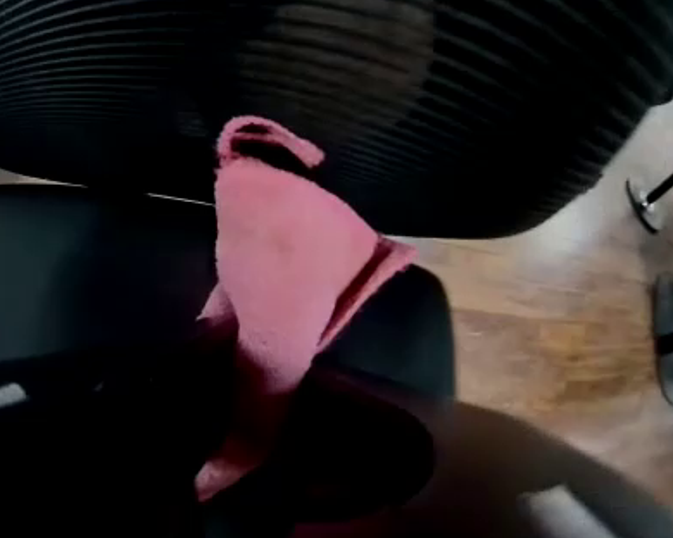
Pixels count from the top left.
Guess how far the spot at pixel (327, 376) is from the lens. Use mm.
88 mm
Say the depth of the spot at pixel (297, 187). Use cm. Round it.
8 cm
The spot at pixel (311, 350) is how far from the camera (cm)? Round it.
10 cm
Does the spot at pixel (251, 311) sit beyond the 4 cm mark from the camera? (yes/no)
yes
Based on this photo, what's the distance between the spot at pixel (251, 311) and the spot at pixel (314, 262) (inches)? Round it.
1 in
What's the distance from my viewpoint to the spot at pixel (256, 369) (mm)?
92 mm
